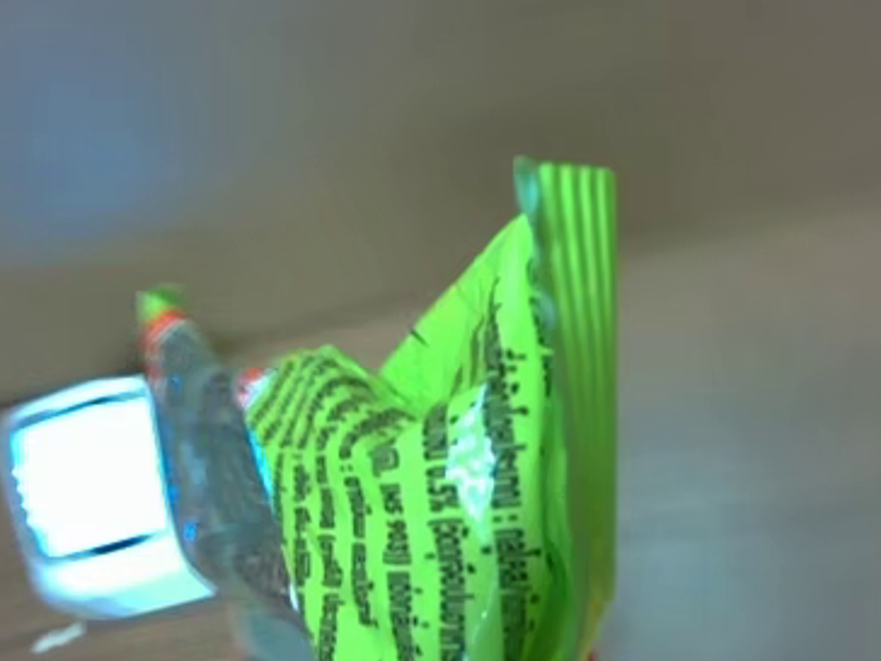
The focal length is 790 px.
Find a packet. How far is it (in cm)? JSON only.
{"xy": [439, 461], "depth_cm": 7.3}
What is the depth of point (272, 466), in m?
0.08
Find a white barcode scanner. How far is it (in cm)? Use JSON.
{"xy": [78, 453], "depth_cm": 42.8}
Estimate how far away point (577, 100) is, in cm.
36.5
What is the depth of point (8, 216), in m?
0.39
